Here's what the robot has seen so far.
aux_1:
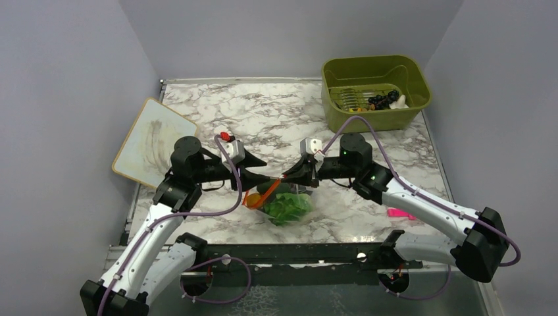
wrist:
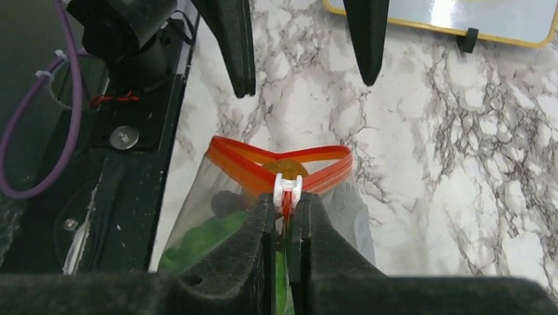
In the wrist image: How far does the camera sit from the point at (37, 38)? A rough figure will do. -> 518mm
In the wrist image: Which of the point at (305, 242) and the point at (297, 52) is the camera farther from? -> the point at (297, 52)
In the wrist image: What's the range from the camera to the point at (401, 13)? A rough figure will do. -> 508mm
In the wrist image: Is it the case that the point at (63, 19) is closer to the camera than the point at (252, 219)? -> no
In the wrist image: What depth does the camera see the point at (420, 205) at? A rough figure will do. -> 408mm
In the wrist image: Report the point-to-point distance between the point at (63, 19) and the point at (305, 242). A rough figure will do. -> 372mm
